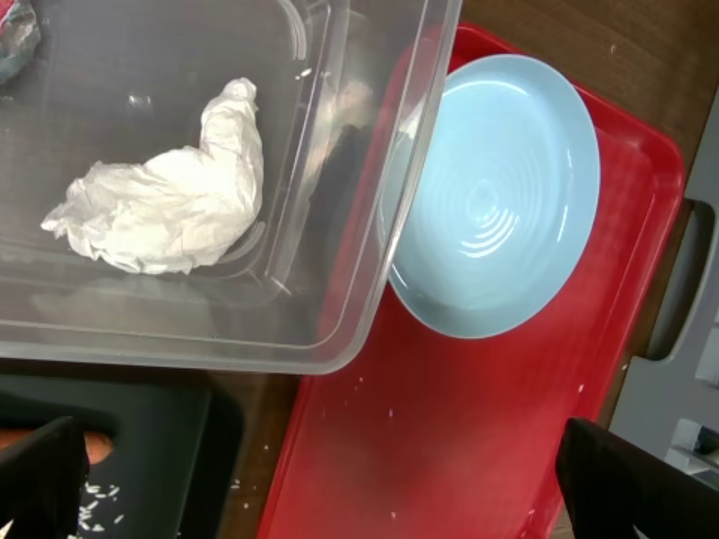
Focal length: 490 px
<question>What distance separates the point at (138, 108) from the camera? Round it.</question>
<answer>Approximately 23 cm.</answer>
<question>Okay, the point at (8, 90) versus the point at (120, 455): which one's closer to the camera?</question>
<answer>That's the point at (8, 90).</answer>
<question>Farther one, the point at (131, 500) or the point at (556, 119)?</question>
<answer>The point at (556, 119) is further.</answer>
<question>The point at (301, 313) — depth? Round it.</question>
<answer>Approximately 24 cm.</answer>
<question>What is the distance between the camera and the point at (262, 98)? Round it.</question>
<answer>The camera is 25 cm from the point at (262, 98).</answer>
